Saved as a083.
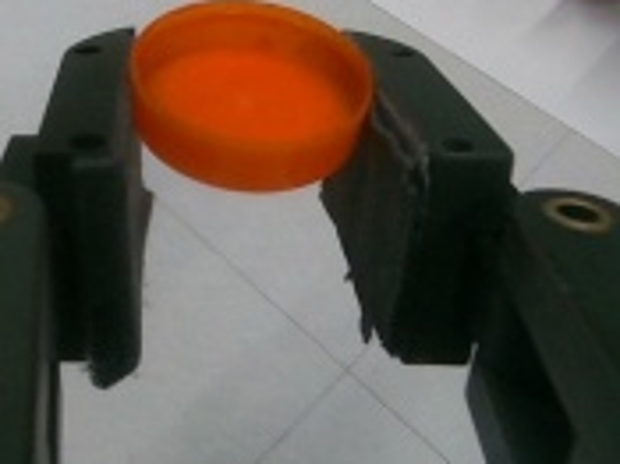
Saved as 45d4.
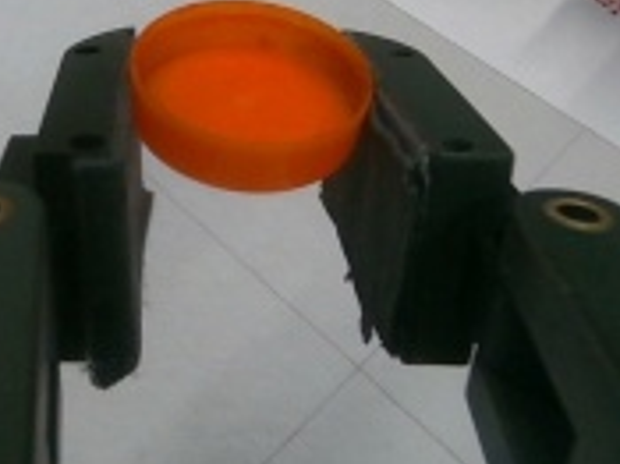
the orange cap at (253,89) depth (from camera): 10 centimetres.
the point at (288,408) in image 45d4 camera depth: 16 centimetres.
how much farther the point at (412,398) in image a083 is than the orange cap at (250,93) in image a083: 6 centimetres.
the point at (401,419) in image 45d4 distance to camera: 16 centimetres.
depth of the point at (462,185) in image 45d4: 9 centimetres.
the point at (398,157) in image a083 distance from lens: 9 centimetres.
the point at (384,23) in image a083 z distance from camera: 23 centimetres.
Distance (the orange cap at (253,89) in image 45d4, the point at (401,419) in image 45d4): 9 centimetres.
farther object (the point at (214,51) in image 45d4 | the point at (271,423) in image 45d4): The point at (271,423) in image 45d4.
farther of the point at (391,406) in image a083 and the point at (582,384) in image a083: The point at (391,406) in image a083.
